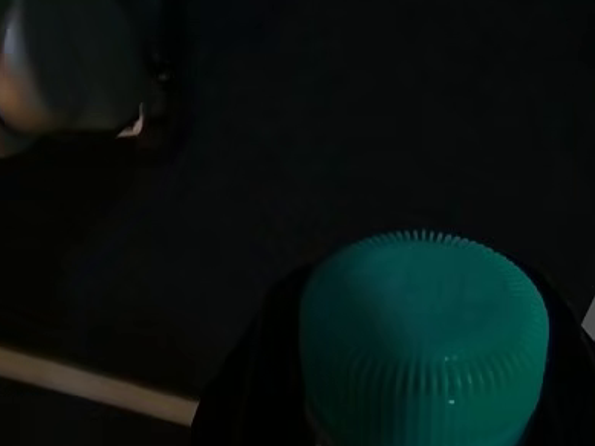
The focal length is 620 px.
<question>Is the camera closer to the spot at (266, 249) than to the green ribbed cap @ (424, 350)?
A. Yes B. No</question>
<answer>B</answer>
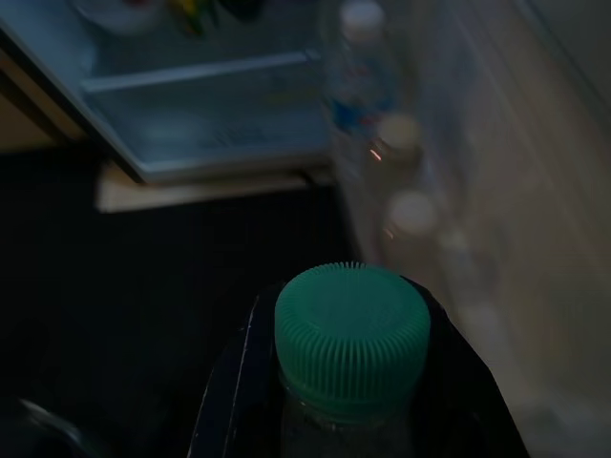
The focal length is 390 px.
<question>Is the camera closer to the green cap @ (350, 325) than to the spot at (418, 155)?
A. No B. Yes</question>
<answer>B</answer>
